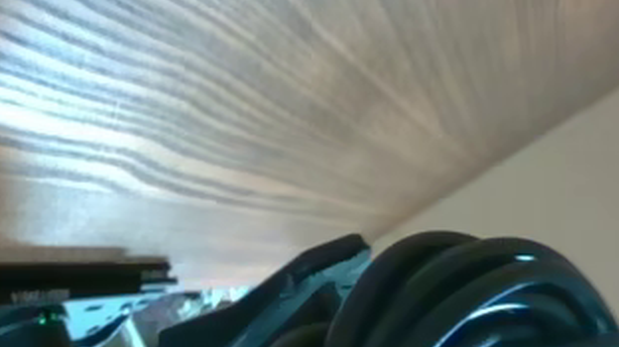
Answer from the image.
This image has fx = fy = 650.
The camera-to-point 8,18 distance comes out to 8.5 inches.
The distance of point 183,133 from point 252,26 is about 3.1 inches.
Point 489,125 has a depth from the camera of 24.4 inches.
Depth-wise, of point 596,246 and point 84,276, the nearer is point 84,276.
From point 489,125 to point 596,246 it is 9.4 inches.
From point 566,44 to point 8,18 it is 17.0 inches.
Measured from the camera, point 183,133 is 13.4 inches away.
